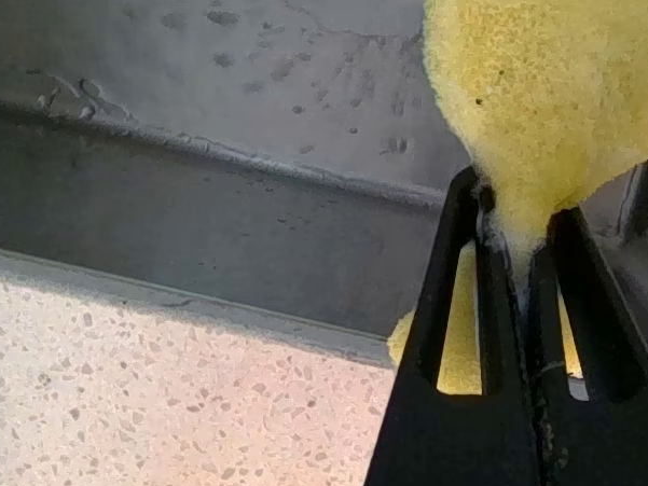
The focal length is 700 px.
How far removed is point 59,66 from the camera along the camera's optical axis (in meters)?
0.459

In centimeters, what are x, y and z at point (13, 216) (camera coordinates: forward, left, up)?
(31.3, 12.7, 1.2)

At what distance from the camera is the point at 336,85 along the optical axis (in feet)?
1.412

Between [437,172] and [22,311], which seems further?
[437,172]

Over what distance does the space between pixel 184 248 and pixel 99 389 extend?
0.071 meters

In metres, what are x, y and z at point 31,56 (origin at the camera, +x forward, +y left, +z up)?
(0.460, 0.178, 0.117)

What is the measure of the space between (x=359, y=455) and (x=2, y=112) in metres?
0.331

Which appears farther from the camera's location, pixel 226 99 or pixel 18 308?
pixel 226 99

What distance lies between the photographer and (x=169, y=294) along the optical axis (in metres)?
0.270

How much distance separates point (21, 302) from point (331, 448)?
4.79 inches

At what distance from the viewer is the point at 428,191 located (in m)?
0.432

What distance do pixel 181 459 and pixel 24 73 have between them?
0.299 metres

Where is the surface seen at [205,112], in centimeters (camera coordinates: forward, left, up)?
(44.8, 7.2, 8.2)

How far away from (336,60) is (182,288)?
0.685 feet

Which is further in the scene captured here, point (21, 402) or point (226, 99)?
point (226, 99)

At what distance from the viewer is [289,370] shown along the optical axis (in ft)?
0.839

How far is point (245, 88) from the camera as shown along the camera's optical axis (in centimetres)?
44.1

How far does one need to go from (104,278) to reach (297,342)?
0.250 feet

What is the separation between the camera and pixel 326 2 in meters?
0.422

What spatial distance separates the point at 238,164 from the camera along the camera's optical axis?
445 millimetres

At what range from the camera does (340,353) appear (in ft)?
0.833
